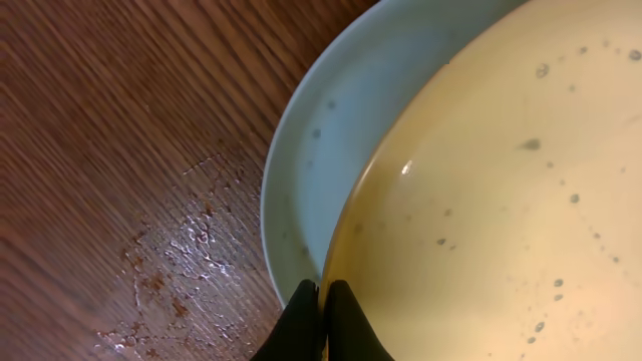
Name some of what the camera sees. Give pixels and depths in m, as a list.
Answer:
- speckled yellow-green plate (502, 201): 0.104 m
- teal plate (316, 140): 0.139 m

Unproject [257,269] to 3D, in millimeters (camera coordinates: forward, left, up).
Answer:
(156, 31, -42)

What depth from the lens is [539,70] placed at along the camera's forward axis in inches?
3.60

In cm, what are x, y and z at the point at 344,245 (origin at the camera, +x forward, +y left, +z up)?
(10.2, -0.7, -2.0)

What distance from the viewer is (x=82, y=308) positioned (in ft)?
0.546

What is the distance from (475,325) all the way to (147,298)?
0.494ft

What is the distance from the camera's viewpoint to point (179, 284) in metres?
0.160

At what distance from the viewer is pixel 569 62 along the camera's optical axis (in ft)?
0.300

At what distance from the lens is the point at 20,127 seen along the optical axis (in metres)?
0.145

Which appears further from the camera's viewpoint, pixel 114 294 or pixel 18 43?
pixel 114 294

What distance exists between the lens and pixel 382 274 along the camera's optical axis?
0.106 meters

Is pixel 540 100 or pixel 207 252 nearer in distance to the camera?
pixel 540 100

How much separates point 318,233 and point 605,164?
108mm

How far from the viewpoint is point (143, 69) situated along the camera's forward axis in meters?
0.136

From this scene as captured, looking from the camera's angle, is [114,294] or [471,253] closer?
[471,253]

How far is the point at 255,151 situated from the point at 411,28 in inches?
3.19

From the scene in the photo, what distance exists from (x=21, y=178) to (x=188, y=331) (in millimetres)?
107

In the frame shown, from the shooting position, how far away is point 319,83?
130mm
